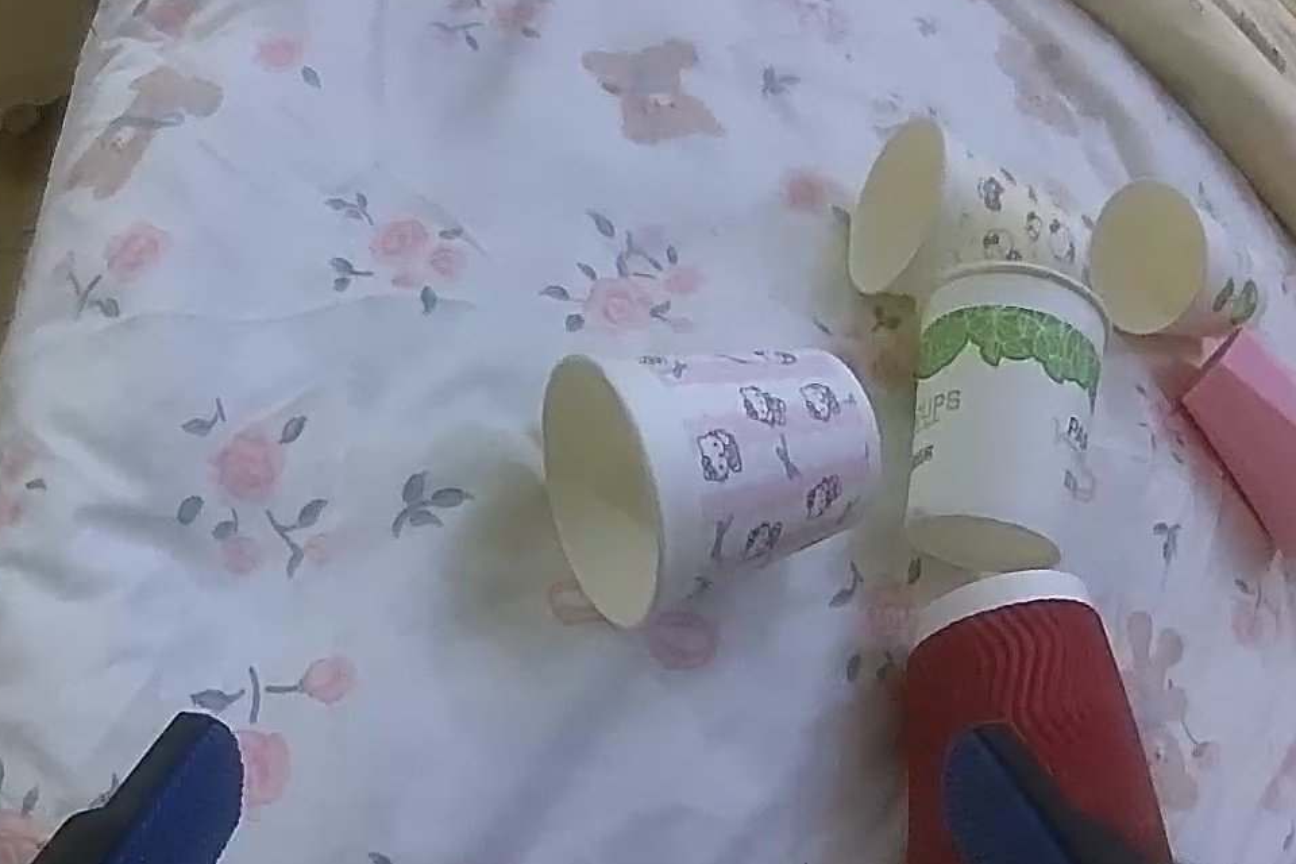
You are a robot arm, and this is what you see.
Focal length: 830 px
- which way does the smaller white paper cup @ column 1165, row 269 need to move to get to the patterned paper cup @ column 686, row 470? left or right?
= left
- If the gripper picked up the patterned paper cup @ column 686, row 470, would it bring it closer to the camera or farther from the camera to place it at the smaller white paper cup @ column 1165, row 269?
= farther
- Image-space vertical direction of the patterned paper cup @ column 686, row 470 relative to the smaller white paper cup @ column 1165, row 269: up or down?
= down
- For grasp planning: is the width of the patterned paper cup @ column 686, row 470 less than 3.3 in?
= Yes
